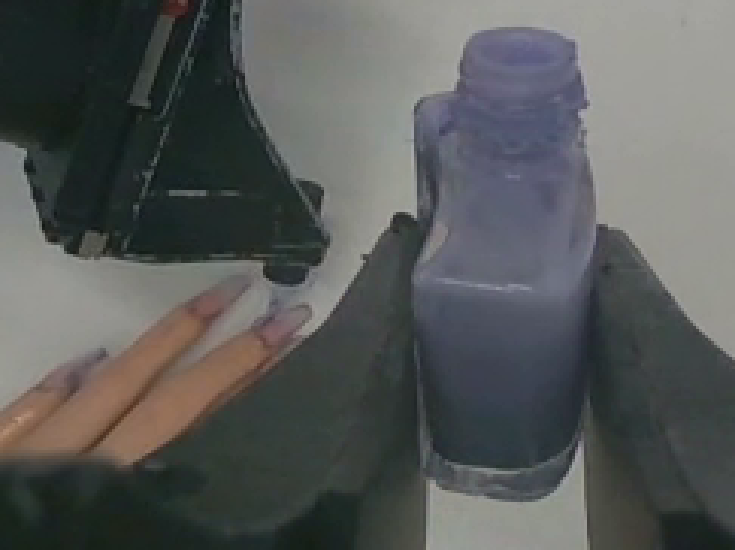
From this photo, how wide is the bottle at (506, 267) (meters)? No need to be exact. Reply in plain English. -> The width across the bottle at (506, 267) works out to 0.02m.
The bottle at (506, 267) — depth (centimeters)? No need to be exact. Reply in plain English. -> Along the camera's viewing axis, the bottle at (506, 267) is 12cm out.
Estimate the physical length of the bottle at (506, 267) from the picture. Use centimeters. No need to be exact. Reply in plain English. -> Measured end to end, the bottle at (506, 267) is approximately 5cm.
